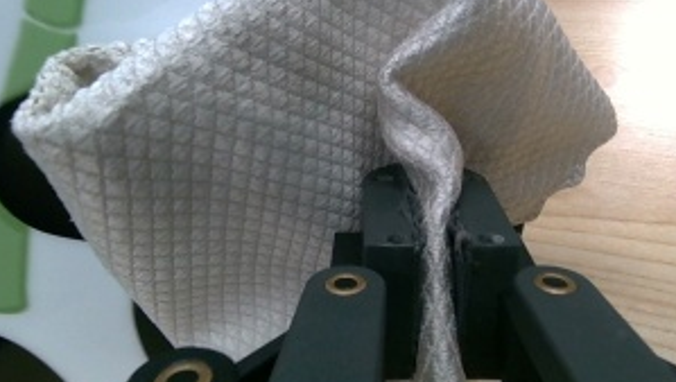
### Along the viewing direction, how far away is the spot at x=423, y=211? In inches, please. Roughly is fine. Reply in plain English.
3 inches from the camera.

### nearer the camera? the spot at x=439, y=261 or the spot at x=539, y=333
Reply in plain English.
I'd say the spot at x=539, y=333.

### I want to know how far the spot at x=428, y=360 is from the spot at x=539, y=333. In inches, please. Roughly is fine. Reply in plain English.
1 inch

